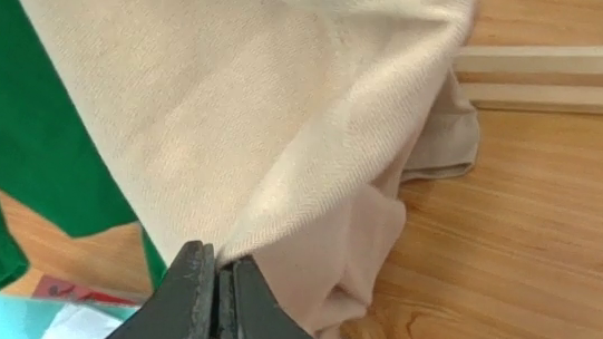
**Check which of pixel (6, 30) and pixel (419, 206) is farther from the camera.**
Pixel (419, 206).

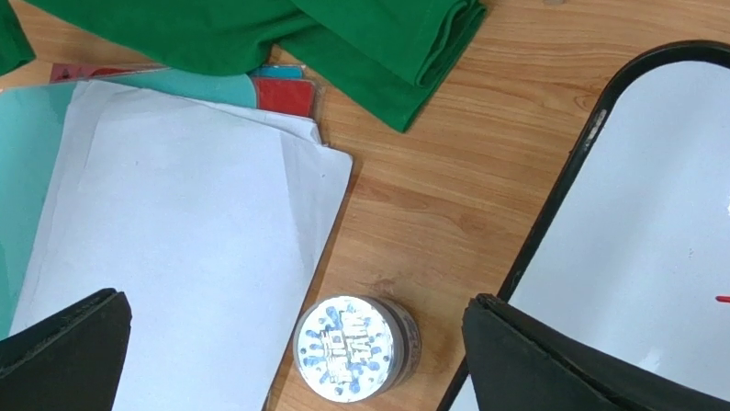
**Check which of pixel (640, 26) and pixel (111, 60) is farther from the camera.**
Pixel (111, 60).

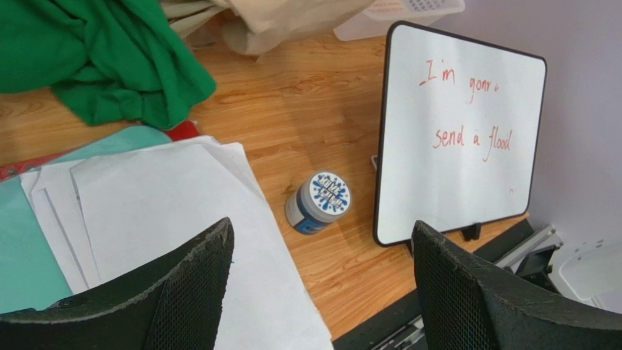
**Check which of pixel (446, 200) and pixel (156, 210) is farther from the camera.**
Pixel (446, 200).

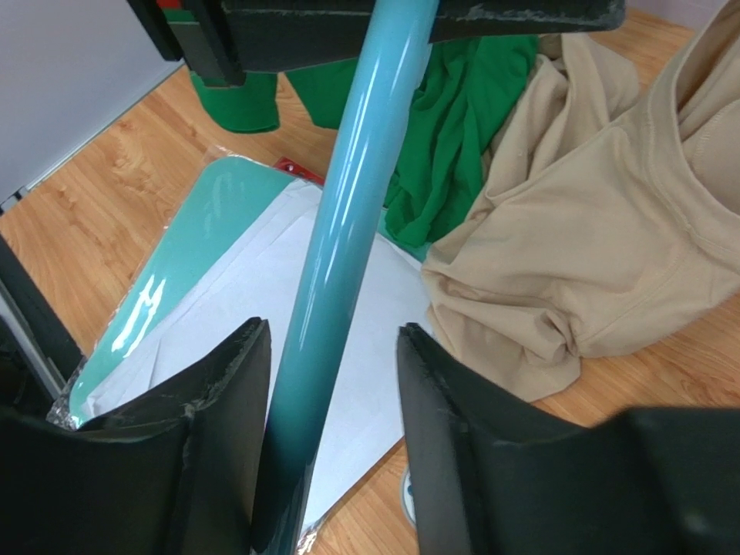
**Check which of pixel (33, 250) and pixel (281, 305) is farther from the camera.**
Pixel (33, 250).

